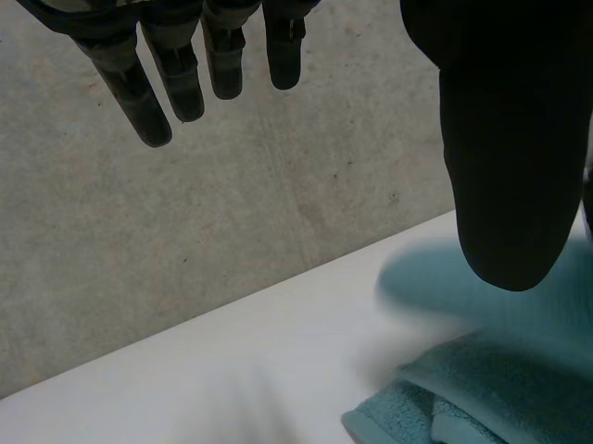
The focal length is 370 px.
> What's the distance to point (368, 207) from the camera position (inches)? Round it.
28 in
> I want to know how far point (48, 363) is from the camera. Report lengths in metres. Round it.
0.56 m
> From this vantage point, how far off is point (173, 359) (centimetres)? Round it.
51 cm
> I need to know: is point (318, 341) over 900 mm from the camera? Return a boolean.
false
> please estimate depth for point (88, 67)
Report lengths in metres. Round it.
0.54 m
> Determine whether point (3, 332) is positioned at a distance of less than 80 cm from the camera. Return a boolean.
true
